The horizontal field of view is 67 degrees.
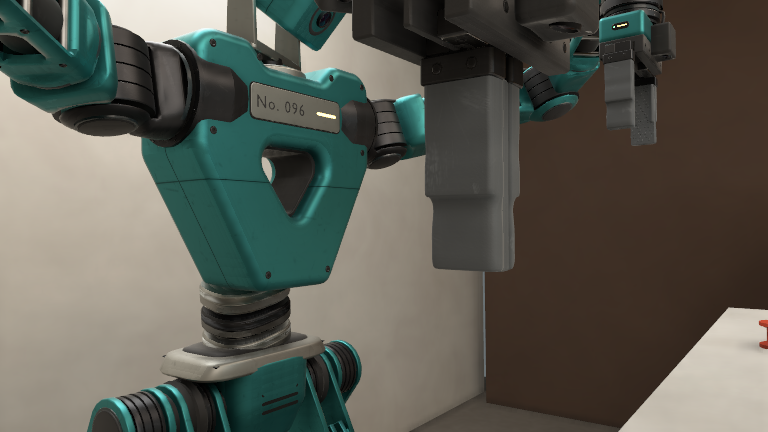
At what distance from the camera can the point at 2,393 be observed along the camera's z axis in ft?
4.380

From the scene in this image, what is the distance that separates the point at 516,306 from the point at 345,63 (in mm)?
1534

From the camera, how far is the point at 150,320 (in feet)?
5.377

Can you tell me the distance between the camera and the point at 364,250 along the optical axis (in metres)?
2.438

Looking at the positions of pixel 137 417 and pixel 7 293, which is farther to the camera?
pixel 7 293

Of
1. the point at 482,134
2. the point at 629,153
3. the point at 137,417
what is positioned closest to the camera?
the point at 482,134

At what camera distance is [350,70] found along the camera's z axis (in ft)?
7.824

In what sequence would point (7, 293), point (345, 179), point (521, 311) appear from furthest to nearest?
point (521, 311) → point (7, 293) → point (345, 179)

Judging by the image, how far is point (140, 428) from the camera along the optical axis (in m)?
0.610

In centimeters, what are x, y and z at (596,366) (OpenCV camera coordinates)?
(102.1, 72.3, 276.6)

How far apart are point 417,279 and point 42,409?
1.694 metres

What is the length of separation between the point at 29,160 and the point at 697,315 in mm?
2557

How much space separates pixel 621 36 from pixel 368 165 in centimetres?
41.3

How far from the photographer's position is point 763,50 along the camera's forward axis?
237.7cm

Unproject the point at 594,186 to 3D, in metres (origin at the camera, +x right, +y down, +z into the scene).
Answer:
(1.016, -0.142, 2.777)

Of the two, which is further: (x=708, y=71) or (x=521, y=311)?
(x=521, y=311)

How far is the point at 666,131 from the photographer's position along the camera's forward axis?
2591 mm

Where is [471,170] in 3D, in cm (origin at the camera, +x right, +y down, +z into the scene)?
(3.3, -1.7, 21.7)

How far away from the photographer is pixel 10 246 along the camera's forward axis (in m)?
1.354

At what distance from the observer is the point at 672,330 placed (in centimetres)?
257.1

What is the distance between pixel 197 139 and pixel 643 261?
8.144 ft

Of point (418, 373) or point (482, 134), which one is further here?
point (418, 373)

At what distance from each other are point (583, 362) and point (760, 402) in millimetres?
2241
